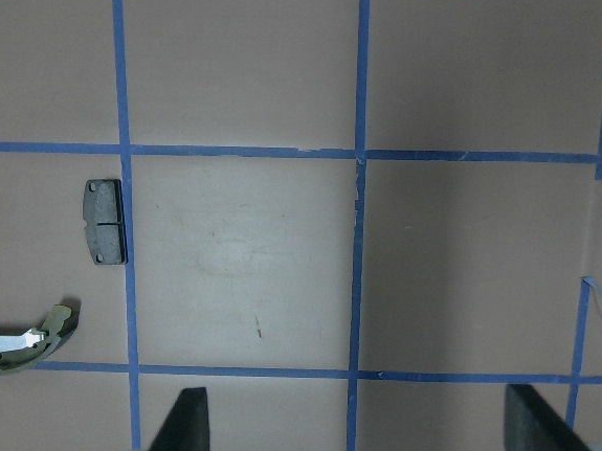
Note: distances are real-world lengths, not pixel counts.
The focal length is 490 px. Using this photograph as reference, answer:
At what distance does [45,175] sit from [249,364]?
11.48 inches

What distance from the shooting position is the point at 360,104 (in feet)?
1.573

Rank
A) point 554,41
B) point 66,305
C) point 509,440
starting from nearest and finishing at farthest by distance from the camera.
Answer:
1. point 509,440
2. point 554,41
3. point 66,305

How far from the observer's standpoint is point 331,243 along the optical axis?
505 mm

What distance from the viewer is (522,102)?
0.472 m

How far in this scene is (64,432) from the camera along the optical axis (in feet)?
1.827

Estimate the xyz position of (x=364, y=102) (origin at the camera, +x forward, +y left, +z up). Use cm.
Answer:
(47.9, -6.3, 12.3)

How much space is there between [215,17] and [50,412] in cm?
46.4

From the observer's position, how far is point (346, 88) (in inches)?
18.80

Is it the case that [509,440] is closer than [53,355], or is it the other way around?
[509,440]

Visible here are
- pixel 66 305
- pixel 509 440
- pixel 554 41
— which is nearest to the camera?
pixel 509 440

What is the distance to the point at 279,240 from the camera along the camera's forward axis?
1.665ft

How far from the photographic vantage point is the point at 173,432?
0.121 m

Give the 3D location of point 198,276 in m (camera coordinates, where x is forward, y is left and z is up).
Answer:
(0.518, 0.108, -0.054)

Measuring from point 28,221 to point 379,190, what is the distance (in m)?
0.367

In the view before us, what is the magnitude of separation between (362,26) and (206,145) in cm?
19.3

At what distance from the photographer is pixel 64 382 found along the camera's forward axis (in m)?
0.546

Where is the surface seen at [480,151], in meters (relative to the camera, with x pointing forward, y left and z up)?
(0.482, -0.180, 0.075)

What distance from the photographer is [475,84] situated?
1.545ft

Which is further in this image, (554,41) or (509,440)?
(554,41)

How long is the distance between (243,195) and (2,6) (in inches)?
11.69

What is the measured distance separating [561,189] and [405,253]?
0.170m

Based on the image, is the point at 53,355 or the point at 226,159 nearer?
the point at 226,159
